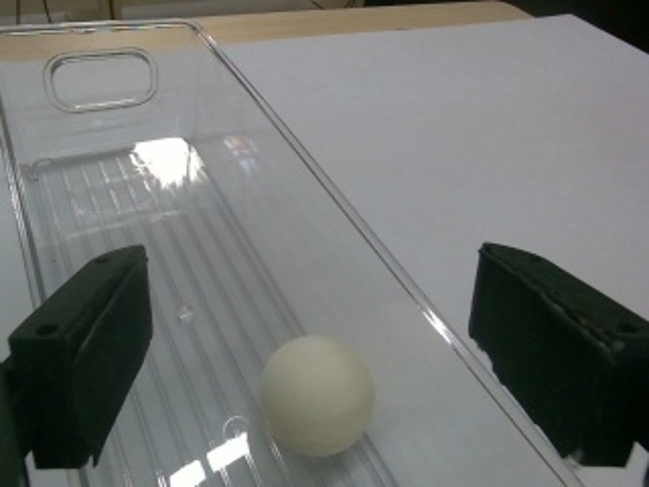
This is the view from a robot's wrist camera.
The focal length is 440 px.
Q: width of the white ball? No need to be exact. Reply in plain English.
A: About 4 centimetres.
